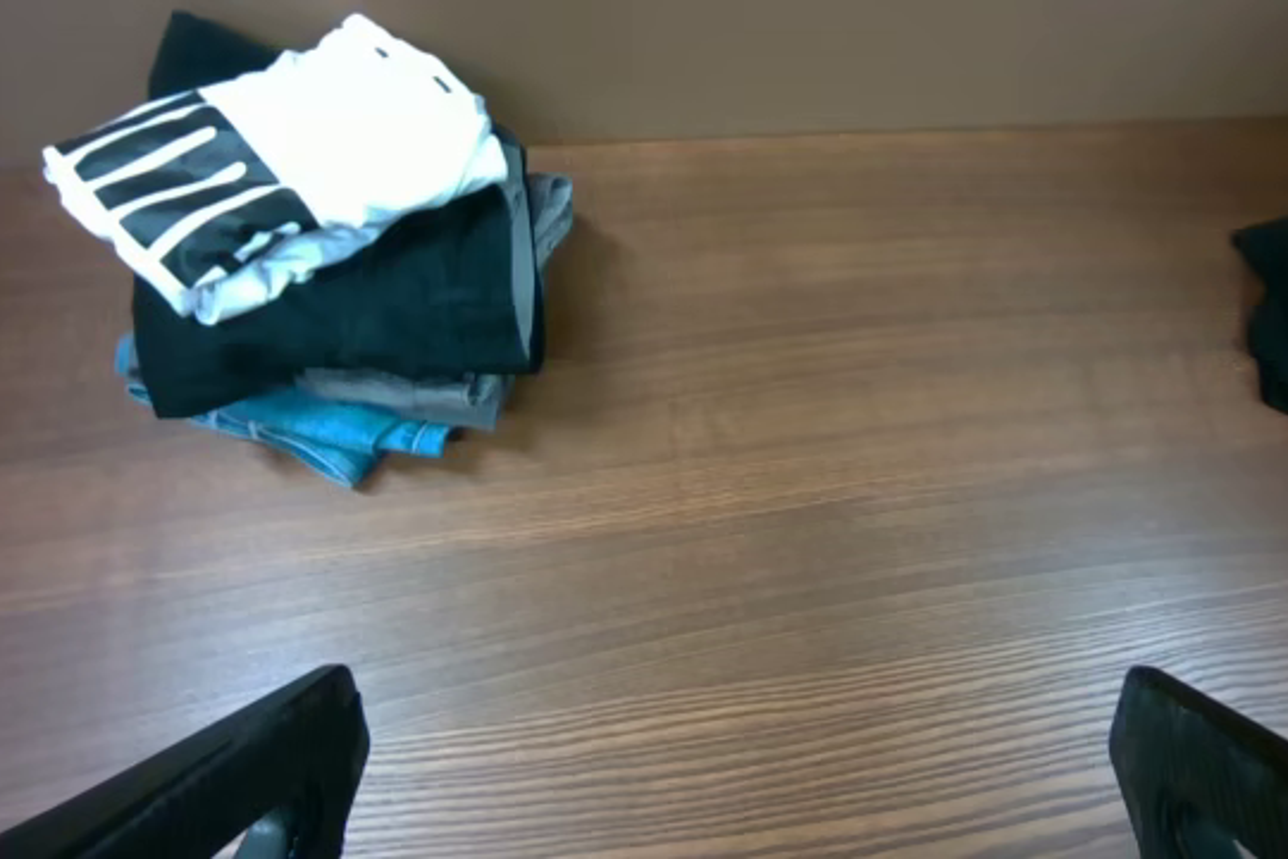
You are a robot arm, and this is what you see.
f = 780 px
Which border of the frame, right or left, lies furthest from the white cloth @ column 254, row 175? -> right
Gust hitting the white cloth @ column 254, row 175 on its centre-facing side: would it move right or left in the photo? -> left
